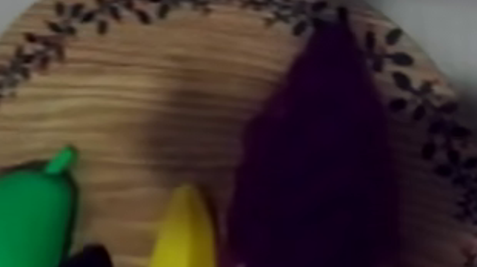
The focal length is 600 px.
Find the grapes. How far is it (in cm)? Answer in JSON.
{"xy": [311, 181], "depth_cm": 21.4}
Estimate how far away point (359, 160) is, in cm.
21.7
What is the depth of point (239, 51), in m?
0.254
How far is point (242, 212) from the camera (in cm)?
22.1
